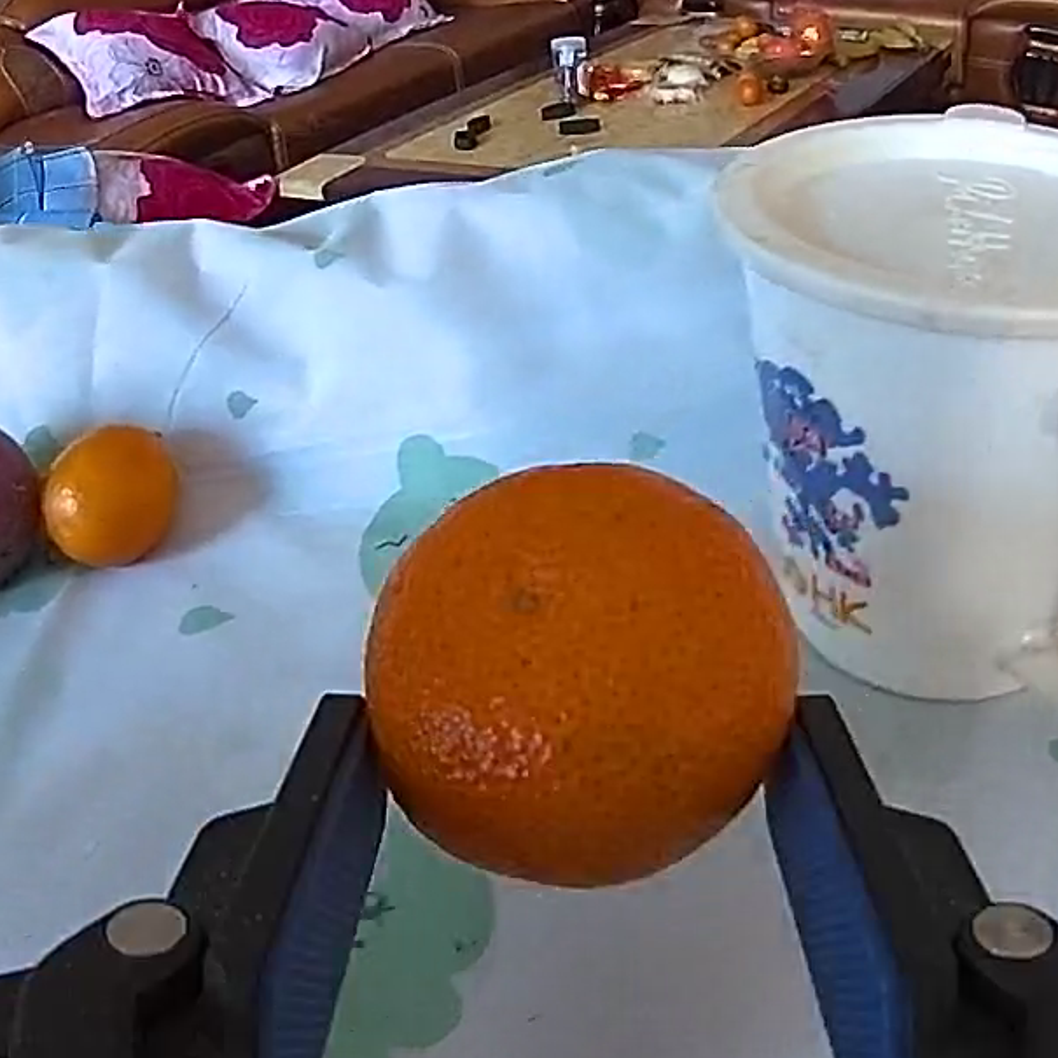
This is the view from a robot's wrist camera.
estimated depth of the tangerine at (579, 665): 10.1 cm.
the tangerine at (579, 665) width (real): 4.5 cm.
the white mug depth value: 15.4 cm.
